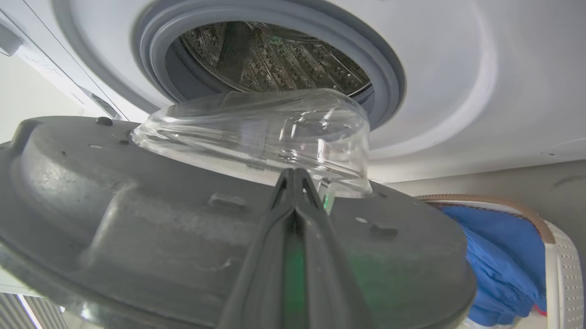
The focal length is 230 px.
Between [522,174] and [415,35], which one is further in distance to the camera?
[522,174]

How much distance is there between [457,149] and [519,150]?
0.260 feet

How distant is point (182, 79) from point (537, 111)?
0.42 m

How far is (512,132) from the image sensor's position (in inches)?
10.17

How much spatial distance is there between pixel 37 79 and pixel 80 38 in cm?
18.8

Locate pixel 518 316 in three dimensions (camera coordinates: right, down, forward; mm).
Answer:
(369, 254, 341)

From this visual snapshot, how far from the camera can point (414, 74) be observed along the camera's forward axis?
0.21 metres

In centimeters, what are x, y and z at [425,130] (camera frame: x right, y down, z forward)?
(19.0, -4.3, 31.9)

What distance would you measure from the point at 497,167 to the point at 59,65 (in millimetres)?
681

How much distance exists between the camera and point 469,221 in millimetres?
378

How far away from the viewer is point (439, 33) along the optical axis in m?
0.16

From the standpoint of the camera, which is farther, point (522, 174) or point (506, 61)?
point (522, 174)

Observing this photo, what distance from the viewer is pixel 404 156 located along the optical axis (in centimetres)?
39.8

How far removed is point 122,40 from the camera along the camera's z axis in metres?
0.23

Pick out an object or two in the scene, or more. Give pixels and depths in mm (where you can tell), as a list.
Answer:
- grey gasket [388, 77]: 228 mm
- steel drum [275, 59]
- glass bowl [256, 132]

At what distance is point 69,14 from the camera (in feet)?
0.62

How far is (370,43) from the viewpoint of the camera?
18.9 centimetres

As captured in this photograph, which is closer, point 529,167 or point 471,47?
point 471,47
